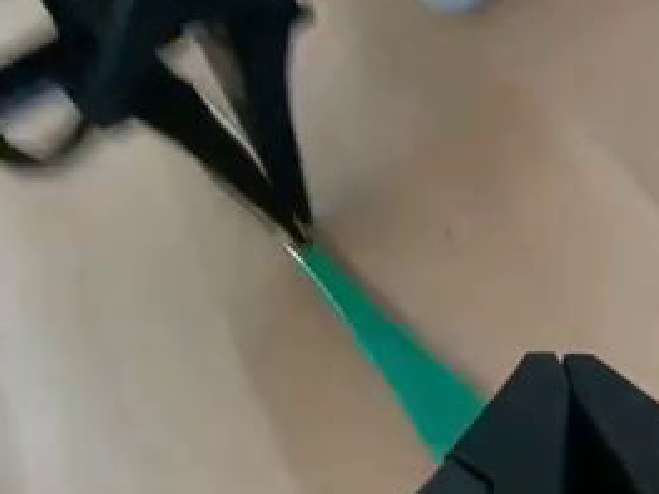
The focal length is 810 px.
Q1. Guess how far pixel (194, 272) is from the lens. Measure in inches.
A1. Roughly 13.6 inches.

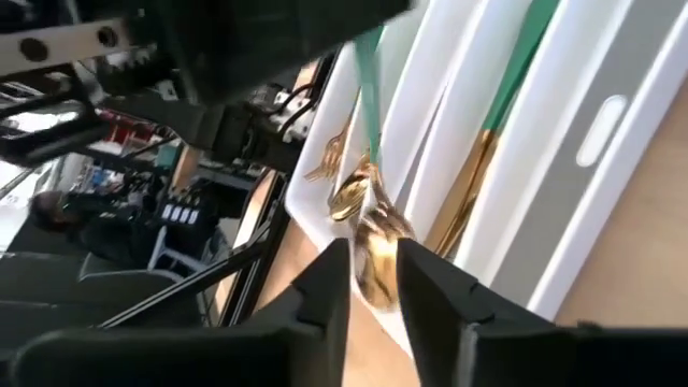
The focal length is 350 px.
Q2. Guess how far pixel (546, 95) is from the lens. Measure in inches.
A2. Roughly 8.0 inches.

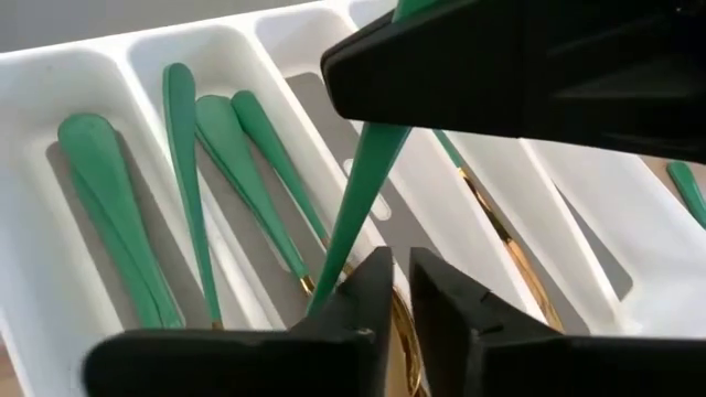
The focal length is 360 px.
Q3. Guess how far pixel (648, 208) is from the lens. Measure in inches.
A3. Roughly 8.8 inches.

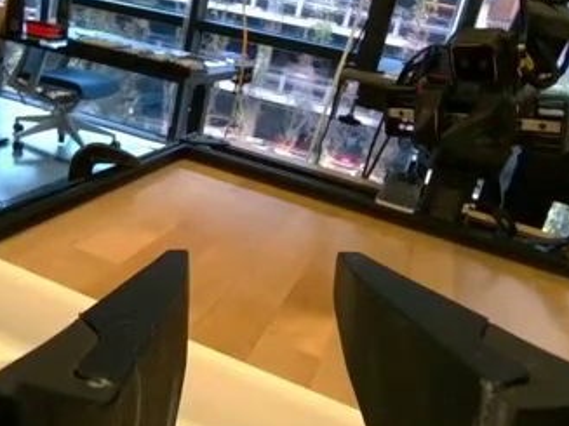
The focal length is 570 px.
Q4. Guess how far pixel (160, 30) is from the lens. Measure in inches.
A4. Roughly 136.5 inches.

